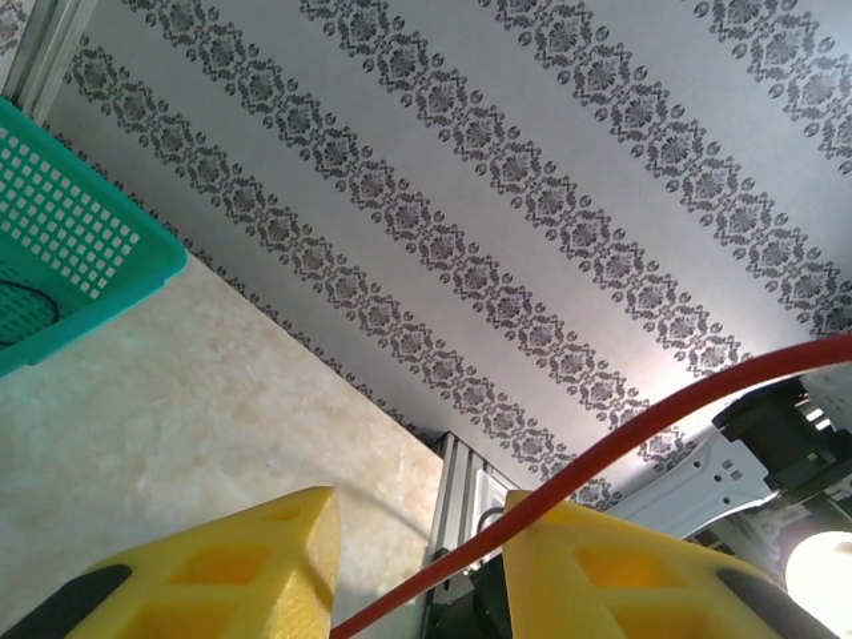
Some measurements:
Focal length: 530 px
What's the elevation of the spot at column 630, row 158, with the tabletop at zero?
43.5 cm
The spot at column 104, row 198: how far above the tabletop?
9.9 cm
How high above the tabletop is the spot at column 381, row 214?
18.4 cm
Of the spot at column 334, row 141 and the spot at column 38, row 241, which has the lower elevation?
the spot at column 38, row 241
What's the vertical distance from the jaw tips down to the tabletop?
32.7 cm
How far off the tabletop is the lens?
38.6 cm
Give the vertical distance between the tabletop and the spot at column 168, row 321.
0.0 cm
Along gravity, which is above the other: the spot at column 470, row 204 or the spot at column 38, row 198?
the spot at column 470, row 204
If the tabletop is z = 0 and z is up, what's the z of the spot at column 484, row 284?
20.5 cm
